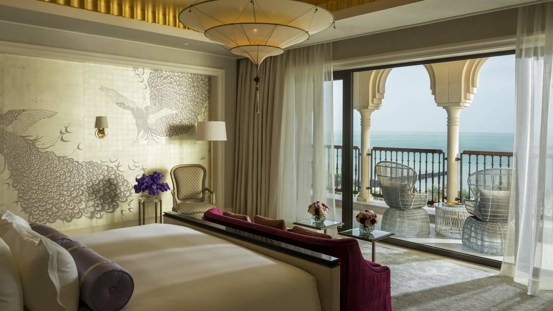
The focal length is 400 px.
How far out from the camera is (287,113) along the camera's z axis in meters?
5.74

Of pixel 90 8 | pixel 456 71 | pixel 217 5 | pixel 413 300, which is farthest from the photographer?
pixel 456 71

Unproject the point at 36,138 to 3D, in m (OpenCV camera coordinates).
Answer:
(-2.73, -0.19, 4.58)

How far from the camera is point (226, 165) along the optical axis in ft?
21.2

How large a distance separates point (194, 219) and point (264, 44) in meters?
1.59

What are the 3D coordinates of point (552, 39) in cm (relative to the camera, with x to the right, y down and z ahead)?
(245, -103, 359)

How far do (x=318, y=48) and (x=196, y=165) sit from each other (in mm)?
2397

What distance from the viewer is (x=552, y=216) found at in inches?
143

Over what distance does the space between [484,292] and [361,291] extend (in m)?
1.65

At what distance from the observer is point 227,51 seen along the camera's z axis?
5931 mm

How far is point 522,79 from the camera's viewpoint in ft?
12.4

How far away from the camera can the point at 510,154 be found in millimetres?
5050

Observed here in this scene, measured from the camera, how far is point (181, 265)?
7.79ft

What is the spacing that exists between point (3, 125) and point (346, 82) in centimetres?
410

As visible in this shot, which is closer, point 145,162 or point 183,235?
point 183,235

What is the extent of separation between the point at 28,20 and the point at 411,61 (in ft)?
13.9

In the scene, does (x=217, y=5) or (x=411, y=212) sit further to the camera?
(x=411, y=212)

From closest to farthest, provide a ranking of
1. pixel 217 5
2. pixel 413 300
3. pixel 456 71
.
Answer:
pixel 217 5 → pixel 413 300 → pixel 456 71

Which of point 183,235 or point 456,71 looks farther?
point 456,71

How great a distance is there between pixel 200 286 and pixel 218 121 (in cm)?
414

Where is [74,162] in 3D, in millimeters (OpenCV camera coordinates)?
(-2451, 84, 4886)

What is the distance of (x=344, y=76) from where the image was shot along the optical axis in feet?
17.8

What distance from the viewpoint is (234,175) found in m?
6.53
